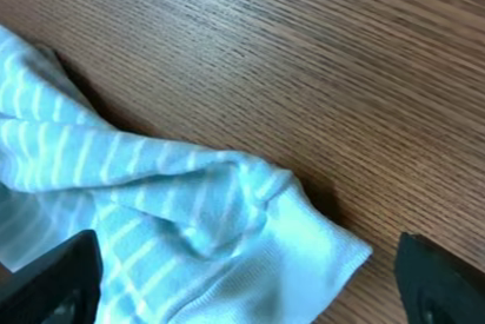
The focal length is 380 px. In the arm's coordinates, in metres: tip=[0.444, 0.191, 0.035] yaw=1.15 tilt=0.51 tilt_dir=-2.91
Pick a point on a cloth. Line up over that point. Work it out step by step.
Cloth: at (223, 252)
Where the gripper would land: (286, 217)
Offset right in the image: about -0.023 m
Offset up in the image: about -0.015 m
Image right, in the arm's axes = (cos(yaw), sin(yaw)) = (cos(1.15), sin(1.15)) = (0.408, 0.913)
Image up, in the arm's axes = (-sin(yaw), cos(yaw)) = (-0.913, 0.408)
Move = offset right * image right + offset up * image up = -0.023 * (0.408, 0.913) + (-0.015) * (-0.913, 0.408) = (0.004, -0.027) m
New position = tip + move = (0.444, 0.191) + (0.004, -0.027) = (0.448, 0.164) m
Distance to move = sqrt(0.004^2 + (-0.027)^2) = 0.027 m
Lined up before moving (within 0.02 m)? 0.027 >= 0.02, so no
